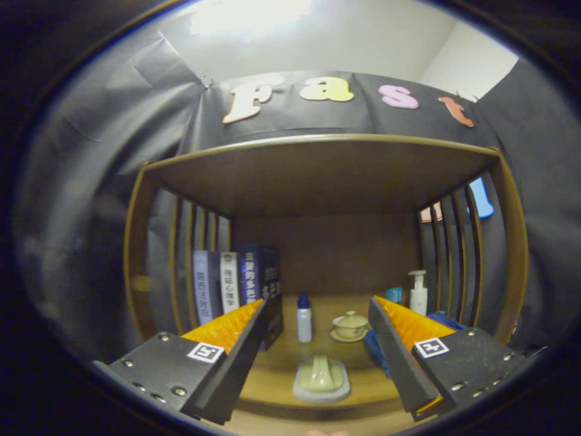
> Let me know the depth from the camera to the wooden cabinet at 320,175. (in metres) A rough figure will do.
0.29
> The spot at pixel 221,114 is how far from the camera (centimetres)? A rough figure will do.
73
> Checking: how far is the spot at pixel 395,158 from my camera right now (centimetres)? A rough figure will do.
23
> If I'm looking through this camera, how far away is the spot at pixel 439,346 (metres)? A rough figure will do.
0.05
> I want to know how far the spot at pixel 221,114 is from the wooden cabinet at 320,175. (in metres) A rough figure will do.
0.73
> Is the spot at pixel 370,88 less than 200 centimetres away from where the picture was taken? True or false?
True.
